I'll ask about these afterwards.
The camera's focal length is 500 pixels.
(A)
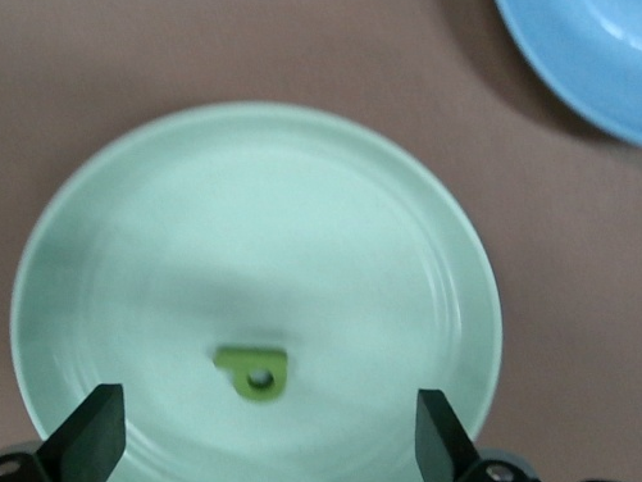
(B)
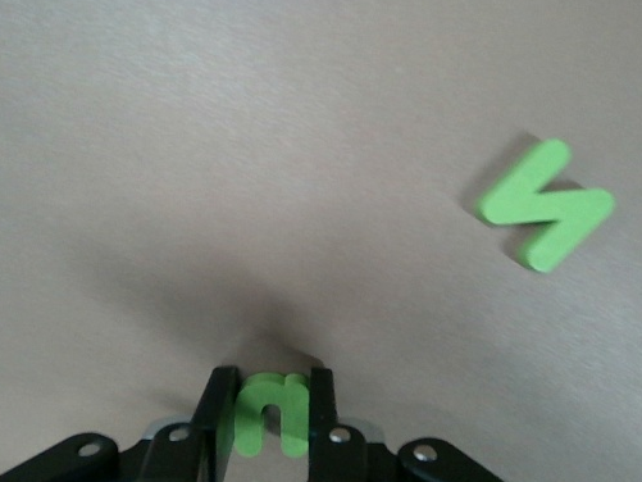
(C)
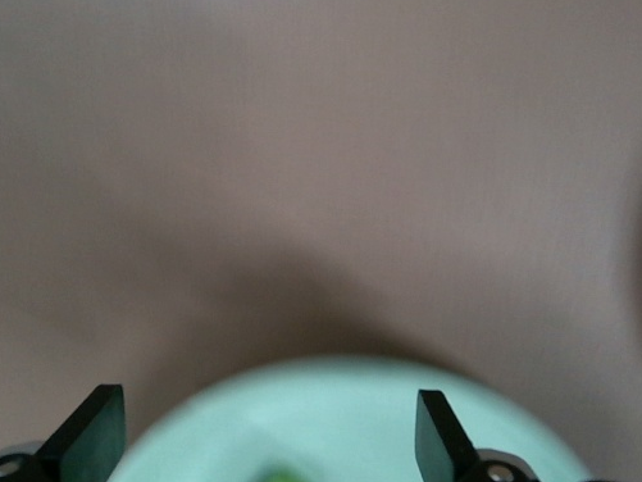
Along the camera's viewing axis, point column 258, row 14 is 16 centimetres out.
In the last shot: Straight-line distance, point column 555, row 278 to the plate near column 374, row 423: 8 centimetres.
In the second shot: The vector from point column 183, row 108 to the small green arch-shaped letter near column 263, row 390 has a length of 9 centimetres.
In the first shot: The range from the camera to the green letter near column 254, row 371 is 22 centimetres.
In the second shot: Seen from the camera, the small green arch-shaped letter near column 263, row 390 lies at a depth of 15 centimetres.
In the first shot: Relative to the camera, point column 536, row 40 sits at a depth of 18 centimetres.
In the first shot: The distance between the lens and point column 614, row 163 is 21 centimetres.
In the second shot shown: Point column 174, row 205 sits 15 centimetres from the camera.
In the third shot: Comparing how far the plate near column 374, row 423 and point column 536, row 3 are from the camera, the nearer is point column 536, row 3.
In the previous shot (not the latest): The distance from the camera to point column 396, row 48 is 15 centimetres.
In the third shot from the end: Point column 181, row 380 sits 22 centimetres from the camera.
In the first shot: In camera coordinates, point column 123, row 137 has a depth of 20 centimetres.
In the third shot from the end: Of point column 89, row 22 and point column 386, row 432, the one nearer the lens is point column 89, row 22.
